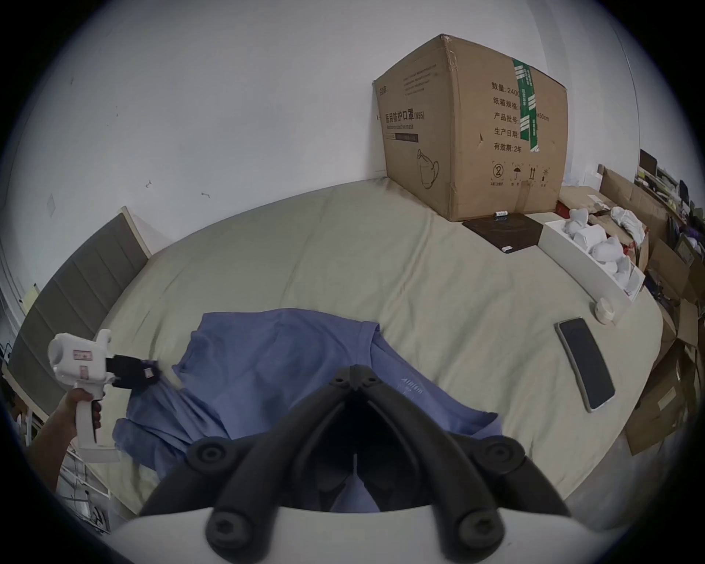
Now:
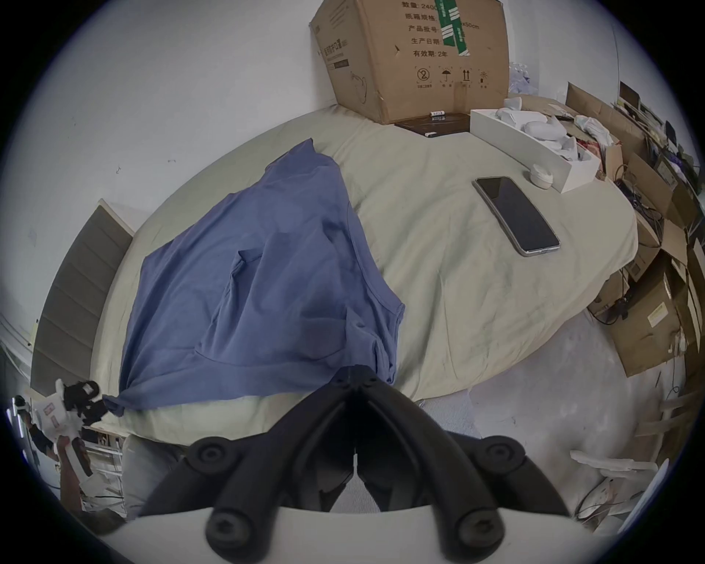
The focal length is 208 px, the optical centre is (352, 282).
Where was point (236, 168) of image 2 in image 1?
[278, 233]
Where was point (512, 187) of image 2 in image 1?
[586, 332]
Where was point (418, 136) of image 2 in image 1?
[494, 249]
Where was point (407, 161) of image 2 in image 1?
[493, 289]
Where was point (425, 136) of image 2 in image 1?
[502, 251]
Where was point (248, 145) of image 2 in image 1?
[290, 205]
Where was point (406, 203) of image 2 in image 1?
[503, 359]
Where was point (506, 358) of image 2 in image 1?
out of view
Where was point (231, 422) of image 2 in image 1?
out of view
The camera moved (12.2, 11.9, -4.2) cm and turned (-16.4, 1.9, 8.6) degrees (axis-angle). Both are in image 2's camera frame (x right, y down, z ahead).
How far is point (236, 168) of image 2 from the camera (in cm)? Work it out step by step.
Same point in image 1: (278, 233)
Lens distortion: too large to triangulate
Depth ≈ 58.8 cm
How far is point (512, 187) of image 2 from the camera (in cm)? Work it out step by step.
Same point in image 1: (586, 332)
Lens distortion: too large to triangulate
Depth ≈ 25.0 cm
